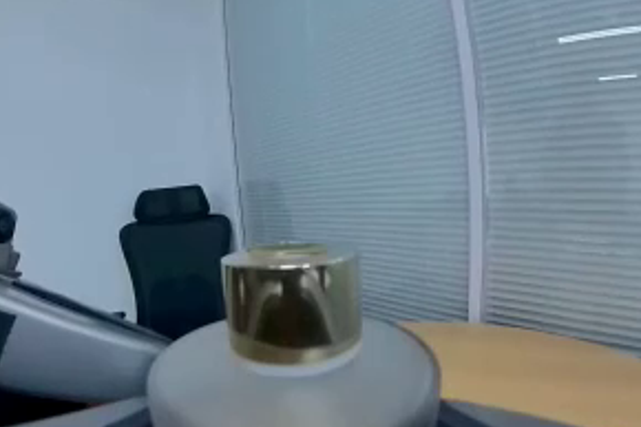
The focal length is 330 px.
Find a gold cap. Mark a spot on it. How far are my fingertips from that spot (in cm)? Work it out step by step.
Where the fingertips would meet: at (275, 387), depth ~ 10.7 cm
Gold cap: at (295, 297), depth ~ 6.3 cm
Forward = object depth - fingertip depth = 6.3 - 10.7 = -4.4 cm
Right of the fingertips ~ 0.7 cm
Down from the fingertips ~ -4.0 cm
Distance = sqrt(forward**2 + right**2 + down**2) = sqrt((-4.4)**2 + 0.7**2 + (-4.0)**2) = 6.0 cm
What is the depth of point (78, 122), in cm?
133.8
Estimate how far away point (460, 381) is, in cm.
54.7
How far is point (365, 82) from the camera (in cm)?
96.9
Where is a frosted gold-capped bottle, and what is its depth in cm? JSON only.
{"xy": [295, 412], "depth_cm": 5.7}
